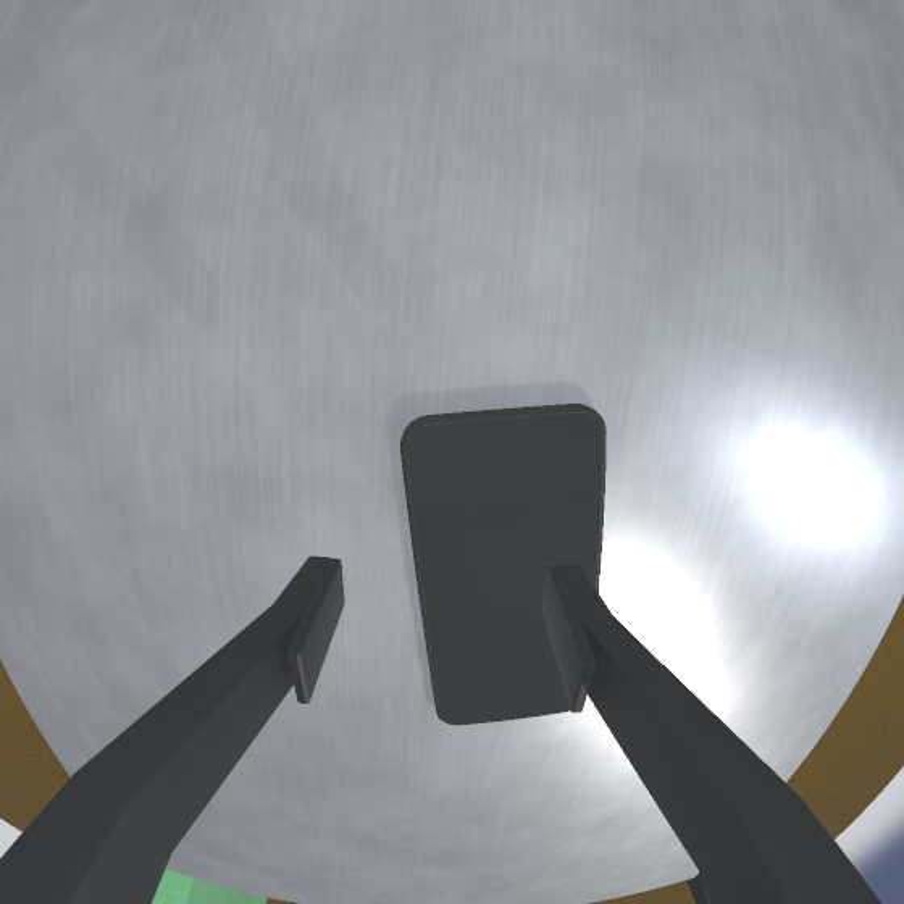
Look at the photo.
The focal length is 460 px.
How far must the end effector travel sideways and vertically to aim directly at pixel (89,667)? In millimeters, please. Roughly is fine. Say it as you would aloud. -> two hundred fifteen millimetres left, one hundred fourteen millimetres down
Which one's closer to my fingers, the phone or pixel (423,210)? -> the phone
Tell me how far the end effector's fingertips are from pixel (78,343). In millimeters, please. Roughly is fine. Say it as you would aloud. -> one hundred seventy-seven millimetres
